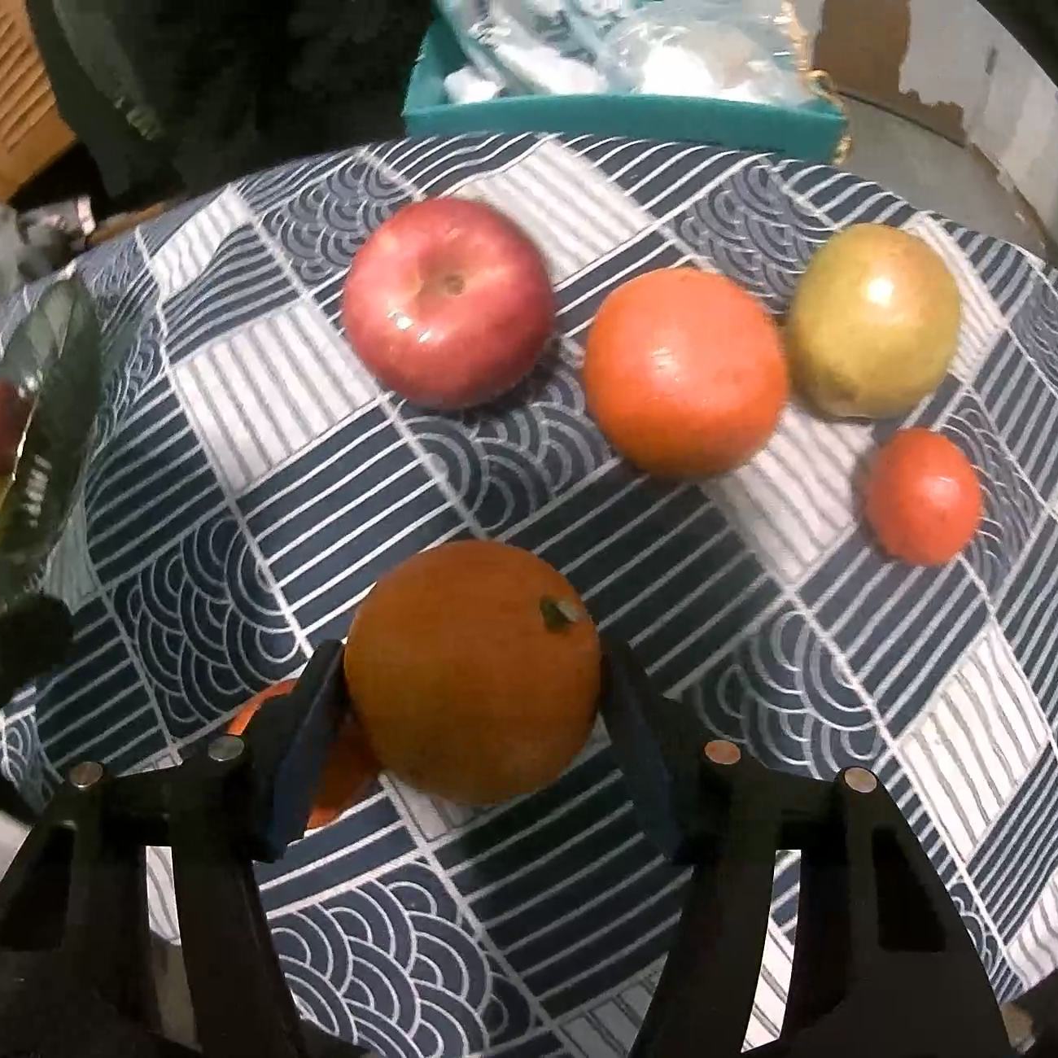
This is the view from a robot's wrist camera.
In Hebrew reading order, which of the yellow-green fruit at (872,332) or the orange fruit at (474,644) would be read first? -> The yellow-green fruit
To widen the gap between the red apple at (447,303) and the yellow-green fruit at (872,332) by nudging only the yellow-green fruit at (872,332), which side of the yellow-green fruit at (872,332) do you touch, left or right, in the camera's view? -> Left
